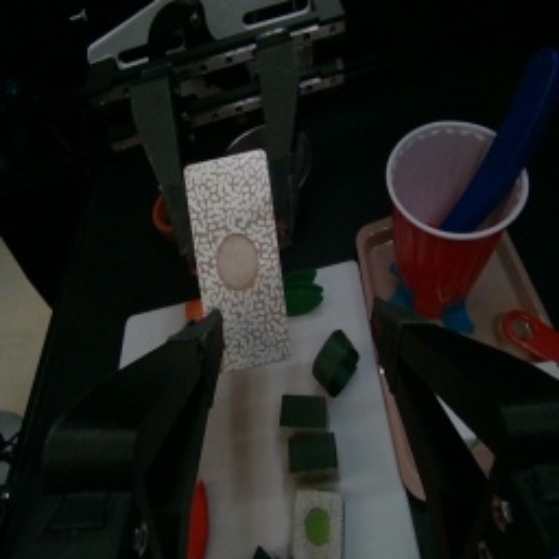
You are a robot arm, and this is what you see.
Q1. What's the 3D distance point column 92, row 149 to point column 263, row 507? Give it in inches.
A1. Somewhere around 21.0 in.

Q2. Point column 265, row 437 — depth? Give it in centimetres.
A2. The depth is 30.4 cm.

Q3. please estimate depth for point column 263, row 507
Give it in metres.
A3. 0.277 m from the camera.

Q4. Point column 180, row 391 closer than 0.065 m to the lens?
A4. nope

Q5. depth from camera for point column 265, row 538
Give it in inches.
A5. The depth is 10.5 in.

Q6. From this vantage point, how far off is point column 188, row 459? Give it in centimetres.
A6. Estimated at 10.8 cm.

